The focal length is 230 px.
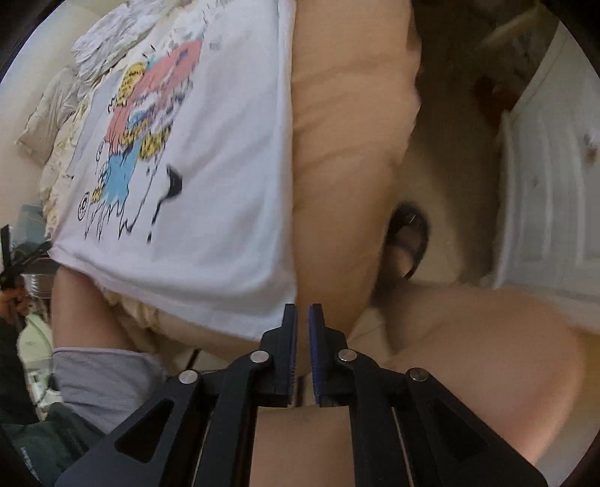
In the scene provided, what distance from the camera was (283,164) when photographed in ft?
0.507

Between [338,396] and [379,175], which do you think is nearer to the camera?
[338,396]

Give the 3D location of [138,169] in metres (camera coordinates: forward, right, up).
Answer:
(0.224, -0.199, 0.100)

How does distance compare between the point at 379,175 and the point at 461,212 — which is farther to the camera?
the point at 461,212

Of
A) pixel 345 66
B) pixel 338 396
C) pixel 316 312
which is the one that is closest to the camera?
pixel 338 396

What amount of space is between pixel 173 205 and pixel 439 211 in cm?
68.5

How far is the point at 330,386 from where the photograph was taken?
7.0cm

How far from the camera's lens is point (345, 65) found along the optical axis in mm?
152

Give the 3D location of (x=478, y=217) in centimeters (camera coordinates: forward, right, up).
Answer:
(55.3, 55.9, 9.8)

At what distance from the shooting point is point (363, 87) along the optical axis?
0.154m

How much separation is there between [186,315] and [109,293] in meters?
0.183

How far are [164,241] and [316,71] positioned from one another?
209 mm

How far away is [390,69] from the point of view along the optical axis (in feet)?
0.500

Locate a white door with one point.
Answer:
(543,187)

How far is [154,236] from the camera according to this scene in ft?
0.650

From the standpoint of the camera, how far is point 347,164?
0.509 ft

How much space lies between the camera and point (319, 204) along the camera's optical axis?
15.8 centimetres

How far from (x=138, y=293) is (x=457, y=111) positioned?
98.3 centimetres
